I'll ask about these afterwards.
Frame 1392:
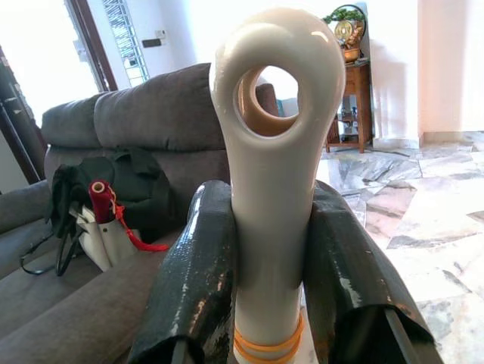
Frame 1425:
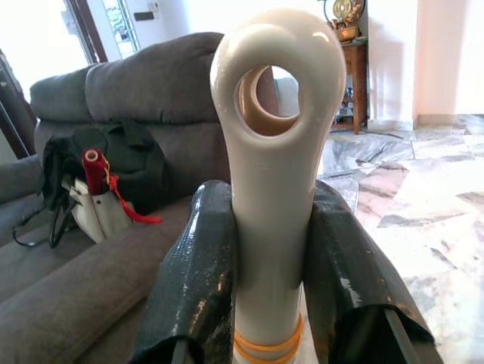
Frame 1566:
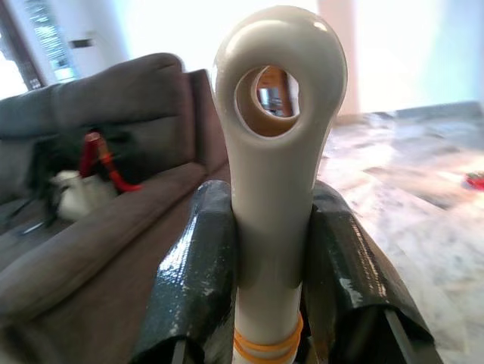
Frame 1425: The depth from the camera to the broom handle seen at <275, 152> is 6 centimetres.
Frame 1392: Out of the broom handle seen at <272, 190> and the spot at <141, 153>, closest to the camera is the broom handle seen at <272, 190>.
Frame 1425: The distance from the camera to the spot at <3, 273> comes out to 82 centimetres.
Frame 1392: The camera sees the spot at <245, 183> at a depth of 7 centimetres.
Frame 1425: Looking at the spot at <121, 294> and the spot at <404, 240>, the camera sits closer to the spot at <121, 294>.
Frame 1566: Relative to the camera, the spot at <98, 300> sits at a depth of 76 centimetres.
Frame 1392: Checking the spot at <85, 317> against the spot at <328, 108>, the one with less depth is the spot at <328, 108>.
